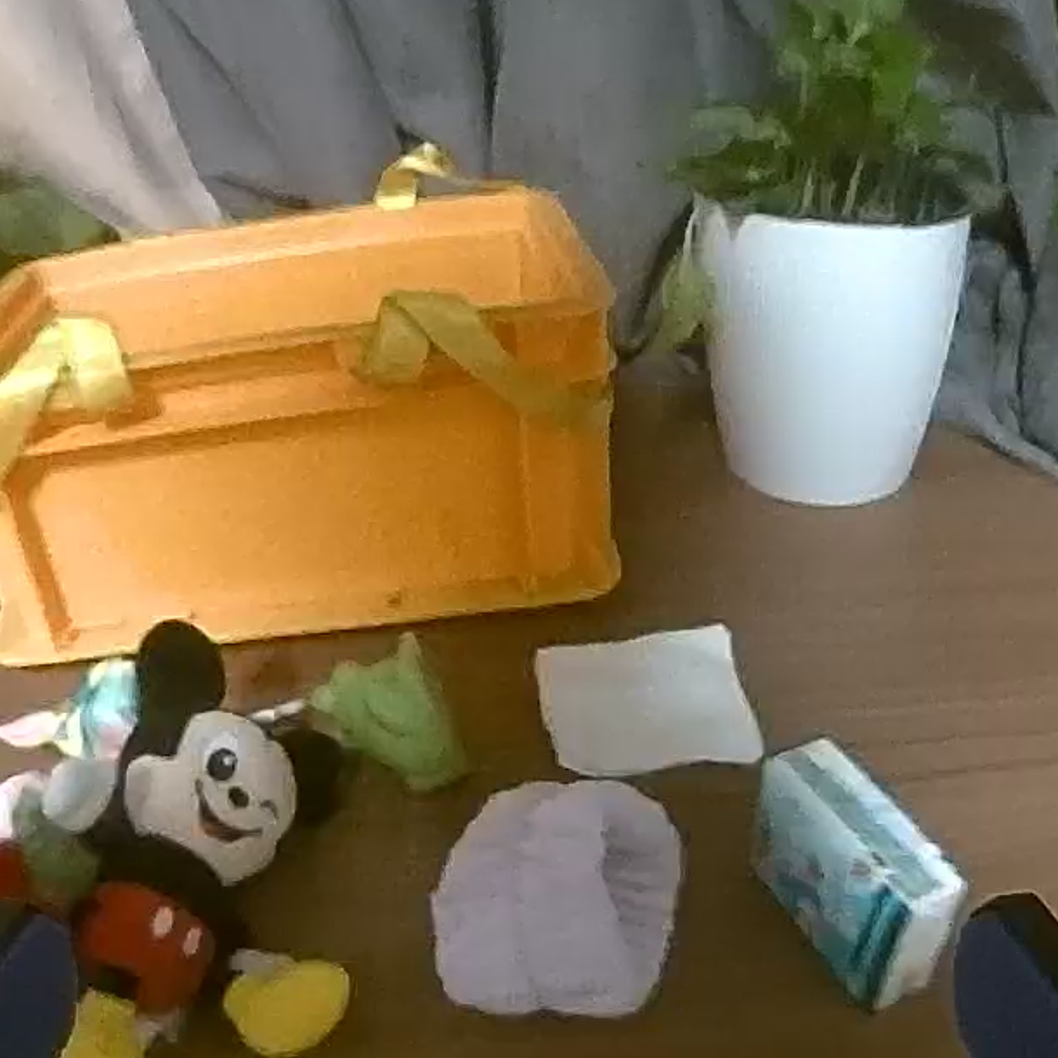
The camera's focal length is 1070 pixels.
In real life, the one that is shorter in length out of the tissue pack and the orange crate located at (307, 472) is the tissue pack.
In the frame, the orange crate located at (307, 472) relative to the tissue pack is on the left.
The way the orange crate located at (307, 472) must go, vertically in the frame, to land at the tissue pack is down.
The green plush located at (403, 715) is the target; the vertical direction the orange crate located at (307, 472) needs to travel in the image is down.
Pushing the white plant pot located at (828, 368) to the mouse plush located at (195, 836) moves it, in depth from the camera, closer
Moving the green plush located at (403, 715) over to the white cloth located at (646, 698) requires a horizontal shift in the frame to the right.
